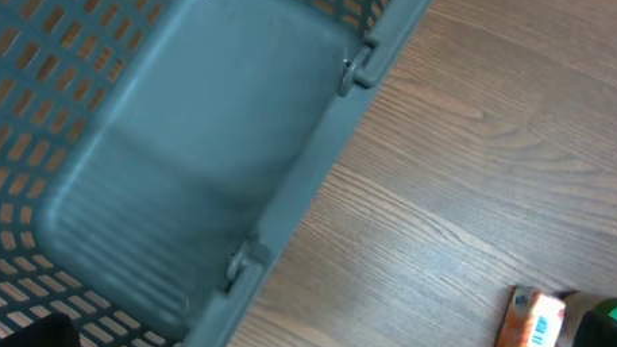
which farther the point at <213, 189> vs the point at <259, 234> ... The point at <213, 189>
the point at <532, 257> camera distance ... 0.437 m
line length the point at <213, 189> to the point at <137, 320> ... 0.147 m
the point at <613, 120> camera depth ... 0.455 m
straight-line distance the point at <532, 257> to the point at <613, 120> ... 0.169 m
